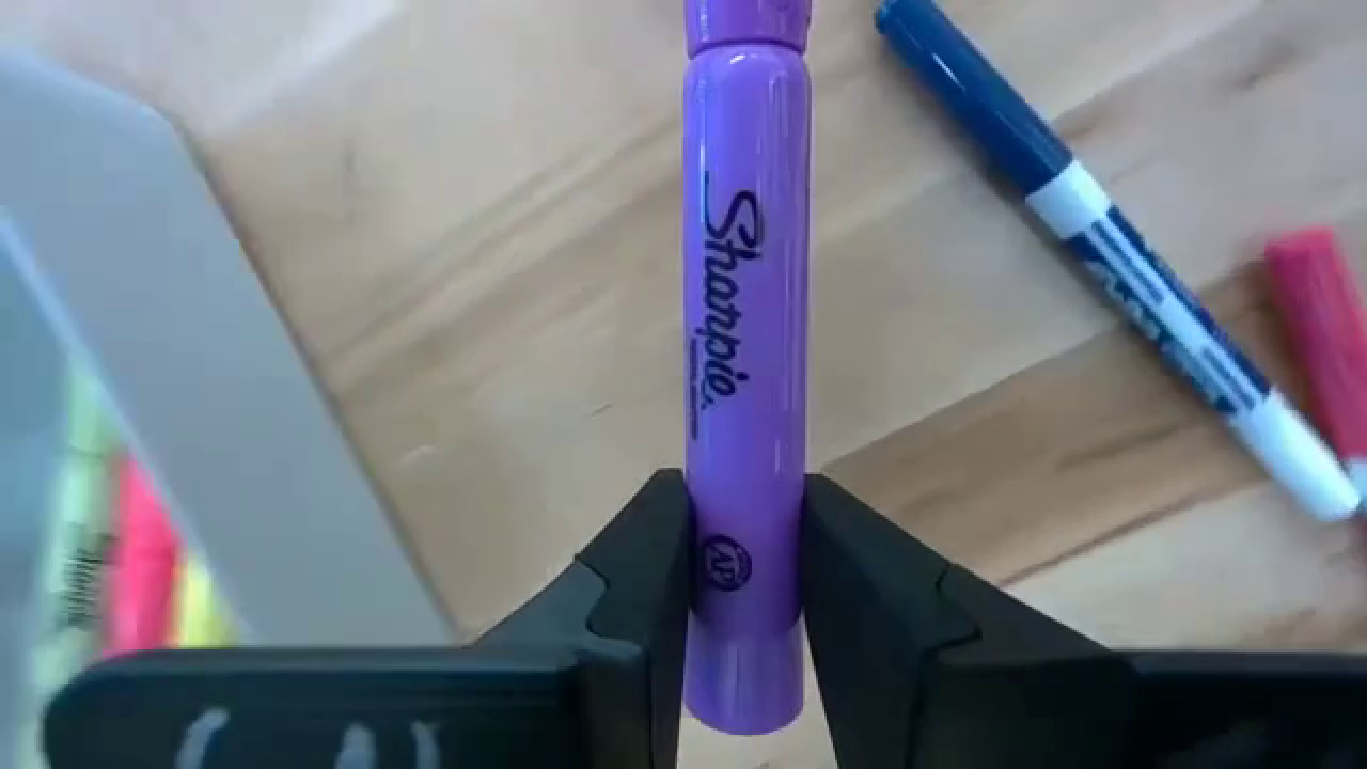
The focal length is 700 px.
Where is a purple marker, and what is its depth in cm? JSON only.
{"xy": [748, 88], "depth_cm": 8.4}
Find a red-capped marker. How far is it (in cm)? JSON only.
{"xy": [1308, 265], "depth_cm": 12.9}
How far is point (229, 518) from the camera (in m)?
0.124
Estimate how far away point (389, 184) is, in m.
0.157
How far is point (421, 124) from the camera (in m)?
0.154
